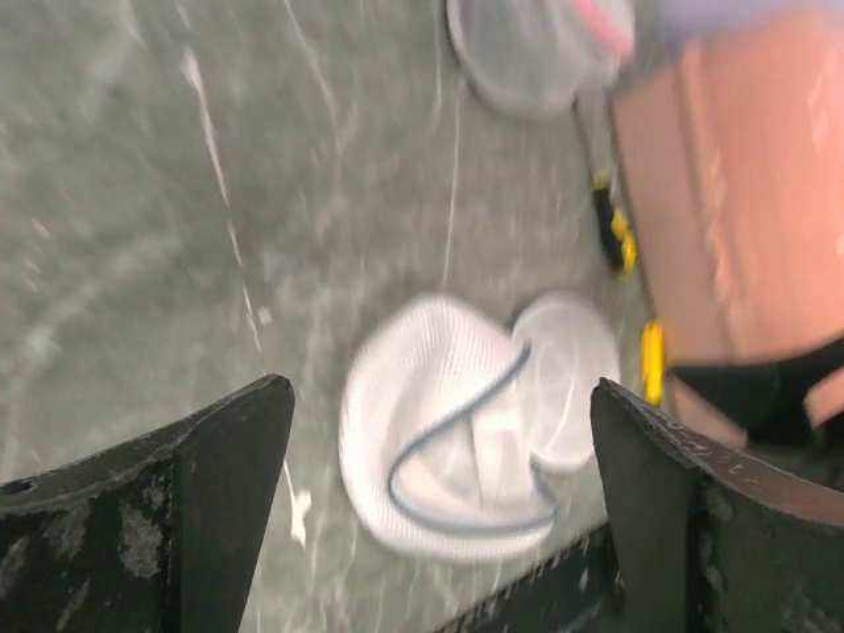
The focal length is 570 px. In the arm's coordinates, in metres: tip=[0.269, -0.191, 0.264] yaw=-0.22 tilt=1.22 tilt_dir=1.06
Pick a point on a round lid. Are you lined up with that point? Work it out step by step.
Round lid: at (563, 329)
Where the gripper would land if lowered straight down: (190, 420)
Gap right in the image ≈ 0.309 m
Gap up in the image ≈ 0.099 m
Image right, in the arm's axes = (cos(yaw), sin(yaw)) = (cos(-0.22), sin(-0.22)) = (0.976, -0.218)
Image up, in the arm's axes = (-sin(yaw), cos(yaw)) = (0.218, 0.976)
Move = gap right × image right + gap up × image up = 0.309 × (0.976, -0.218) + 0.099 × (0.218, 0.976) = (0.323, 0.029) m
Goal = tip + move = (0.269, -0.191) + (0.323, 0.029) = (0.592, -0.162) m
Distance to move = √(0.323² + 0.029²) = 0.324 m
Lined up (within 0.02 m)? 0.324 ≥ 0.02, so no
